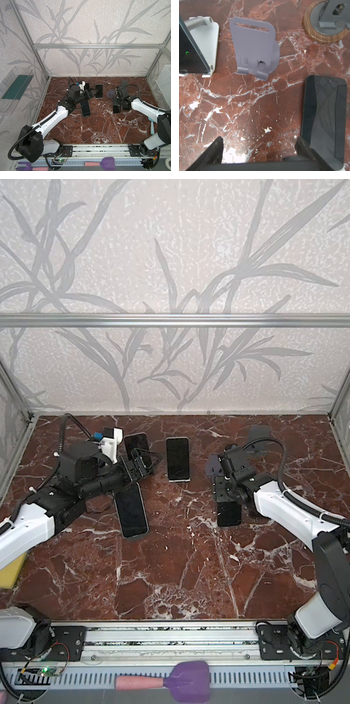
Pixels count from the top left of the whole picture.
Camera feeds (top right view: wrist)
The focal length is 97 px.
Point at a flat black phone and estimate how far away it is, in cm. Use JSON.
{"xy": [323, 118], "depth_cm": 17.2}
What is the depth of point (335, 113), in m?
0.171
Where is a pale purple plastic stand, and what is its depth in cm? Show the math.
Position in the image: (253, 48)
Edges: (252, 19), (260, 79)
Span in the image = √((260 - 252)² + (79 - 19)²) = 61 px
Real span ≈ 8.5 cm
Depth = focal length × real span / span in the image = 97 × 8.5 / 61 = 13.5 cm
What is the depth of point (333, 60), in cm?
19.3
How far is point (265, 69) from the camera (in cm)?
16.4
